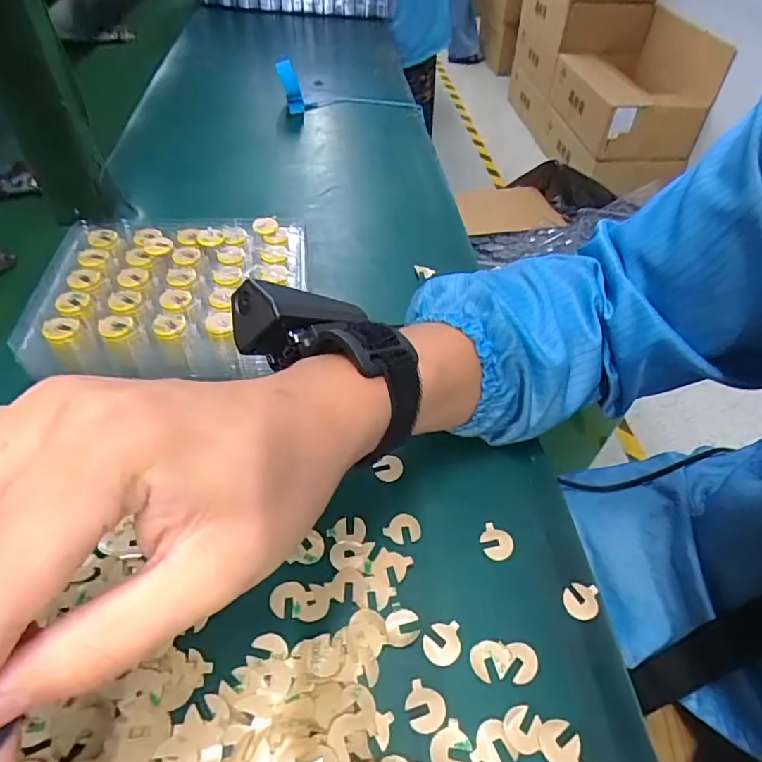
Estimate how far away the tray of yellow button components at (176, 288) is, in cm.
36.6
